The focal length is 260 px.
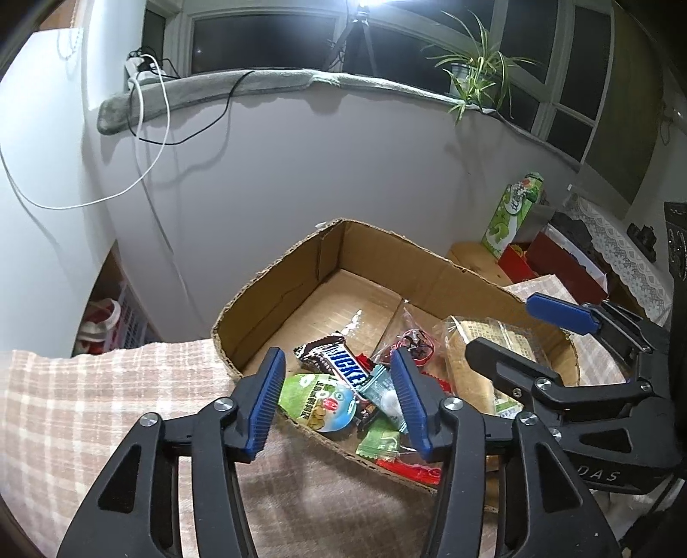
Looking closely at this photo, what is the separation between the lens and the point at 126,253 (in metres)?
0.492

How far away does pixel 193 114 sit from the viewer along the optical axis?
35.0cm

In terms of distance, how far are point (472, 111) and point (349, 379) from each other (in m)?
0.659

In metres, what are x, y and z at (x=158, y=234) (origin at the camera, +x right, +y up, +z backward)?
(-0.412, 0.118, -0.493)

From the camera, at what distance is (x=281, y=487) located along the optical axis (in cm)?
13.2

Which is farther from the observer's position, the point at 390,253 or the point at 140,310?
the point at 140,310

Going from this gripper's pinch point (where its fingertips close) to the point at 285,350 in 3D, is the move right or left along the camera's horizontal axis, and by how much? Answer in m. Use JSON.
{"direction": "left", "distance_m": 0.041}

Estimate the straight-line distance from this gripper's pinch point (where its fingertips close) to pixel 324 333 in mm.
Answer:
88

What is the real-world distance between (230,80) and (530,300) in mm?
521

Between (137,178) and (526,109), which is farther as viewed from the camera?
(526,109)

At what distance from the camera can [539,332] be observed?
19.3cm

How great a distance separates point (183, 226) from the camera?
0.507 meters

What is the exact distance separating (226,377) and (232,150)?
43.0cm

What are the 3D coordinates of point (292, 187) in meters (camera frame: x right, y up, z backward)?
(-0.097, 0.208, -0.526)

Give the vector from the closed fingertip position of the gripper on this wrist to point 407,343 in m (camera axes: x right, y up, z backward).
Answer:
(0.050, -0.007, -0.054)

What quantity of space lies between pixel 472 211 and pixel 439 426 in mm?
808

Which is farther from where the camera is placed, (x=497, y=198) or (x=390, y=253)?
(x=497, y=198)

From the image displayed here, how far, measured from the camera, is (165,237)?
1.660 feet

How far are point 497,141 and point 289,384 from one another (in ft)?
2.514

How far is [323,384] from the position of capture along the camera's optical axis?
0.530ft

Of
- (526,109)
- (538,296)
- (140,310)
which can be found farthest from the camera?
(526,109)

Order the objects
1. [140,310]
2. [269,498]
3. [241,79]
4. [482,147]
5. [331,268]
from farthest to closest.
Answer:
1. [140,310]
2. [482,147]
3. [241,79]
4. [331,268]
5. [269,498]

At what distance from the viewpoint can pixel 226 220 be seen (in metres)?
0.532

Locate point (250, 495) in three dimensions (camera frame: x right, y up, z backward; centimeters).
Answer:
(-5.7, -13.6, -12.3)

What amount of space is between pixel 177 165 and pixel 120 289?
360 mm

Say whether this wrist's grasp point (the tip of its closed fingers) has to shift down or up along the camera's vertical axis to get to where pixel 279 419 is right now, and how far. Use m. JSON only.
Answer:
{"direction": "down", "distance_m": 0.059}

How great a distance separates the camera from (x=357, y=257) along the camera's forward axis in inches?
10.13
